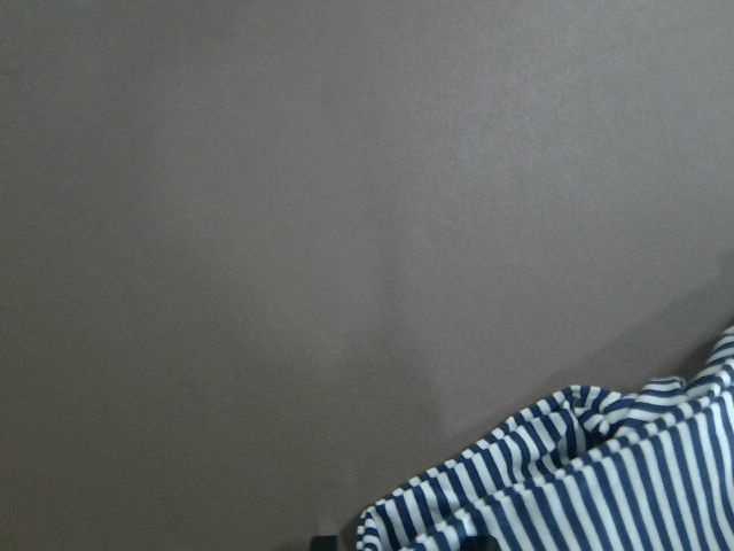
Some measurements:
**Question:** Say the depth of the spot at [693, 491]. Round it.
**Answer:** 0.16 metres.

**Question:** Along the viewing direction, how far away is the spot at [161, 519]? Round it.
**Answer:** 0.15 metres.

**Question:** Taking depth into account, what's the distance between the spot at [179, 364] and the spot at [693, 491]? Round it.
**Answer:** 0.16 metres.

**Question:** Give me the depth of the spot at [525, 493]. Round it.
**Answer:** 0.15 metres.

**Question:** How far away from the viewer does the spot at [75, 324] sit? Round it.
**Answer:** 0.15 metres.

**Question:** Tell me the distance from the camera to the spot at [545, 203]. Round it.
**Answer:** 0.18 metres.

